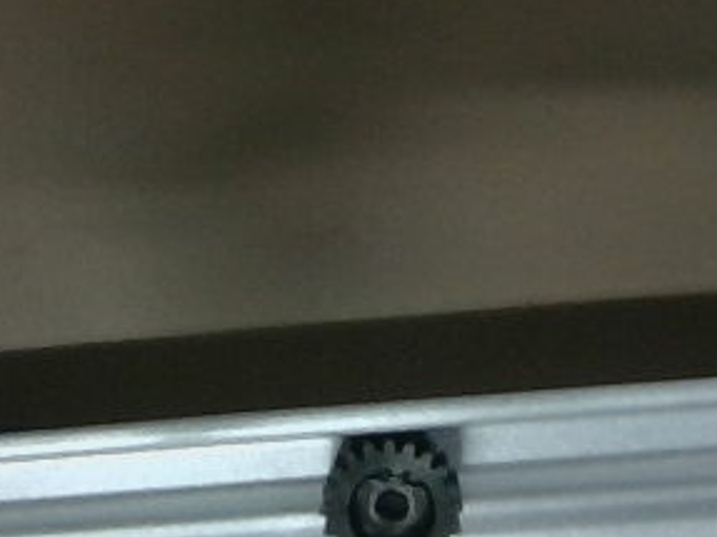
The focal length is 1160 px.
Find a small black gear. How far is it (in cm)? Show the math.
Location: (393, 498)
Endpoints: (323, 508), (460, 508)
Size in pixels = 460 - 323 = 137 px
Real size: about 2.1 cm
Distance from the camera = focal length * real size / size in pixels = 1160 * 2.1 / 137 = 17.8 cm
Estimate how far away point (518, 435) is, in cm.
18.5
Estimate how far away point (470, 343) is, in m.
0.188
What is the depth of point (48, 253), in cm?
18.6
